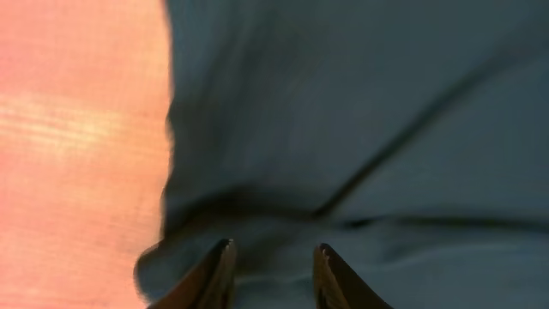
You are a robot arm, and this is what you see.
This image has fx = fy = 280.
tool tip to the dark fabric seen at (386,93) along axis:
11.7 centimeters
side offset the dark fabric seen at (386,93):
right: 7.5 centimeters
